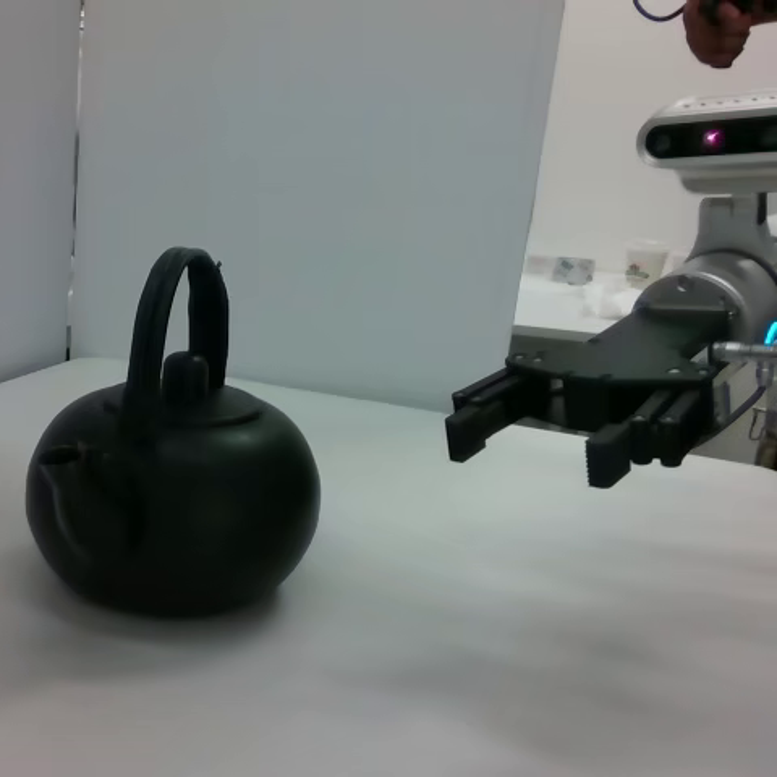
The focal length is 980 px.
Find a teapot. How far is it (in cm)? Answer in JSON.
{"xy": [174, 488], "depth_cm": 39.4}
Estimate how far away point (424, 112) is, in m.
0.797
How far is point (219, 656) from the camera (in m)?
0.399
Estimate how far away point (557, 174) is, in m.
2.166
